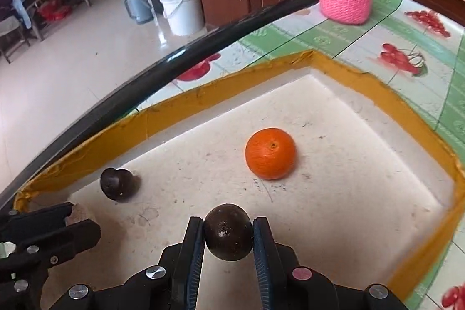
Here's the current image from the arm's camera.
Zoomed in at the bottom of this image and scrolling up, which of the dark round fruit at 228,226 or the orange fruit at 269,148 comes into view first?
the dark round fruit
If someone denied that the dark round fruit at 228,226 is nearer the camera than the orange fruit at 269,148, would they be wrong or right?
wrong
